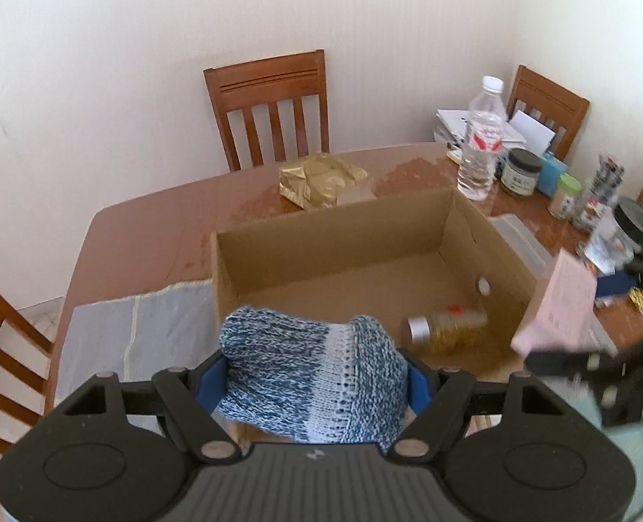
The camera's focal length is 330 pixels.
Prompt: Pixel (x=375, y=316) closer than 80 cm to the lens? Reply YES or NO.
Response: YES

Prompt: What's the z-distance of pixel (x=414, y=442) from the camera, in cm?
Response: 6.0 cm

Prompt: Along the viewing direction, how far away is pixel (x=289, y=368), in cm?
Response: 11.8 cm

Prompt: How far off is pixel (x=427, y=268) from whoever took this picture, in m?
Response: 0.421 m

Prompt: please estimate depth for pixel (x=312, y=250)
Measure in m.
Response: 0.376 m

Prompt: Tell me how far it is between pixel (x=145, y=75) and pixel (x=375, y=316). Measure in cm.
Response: 99.3 cm

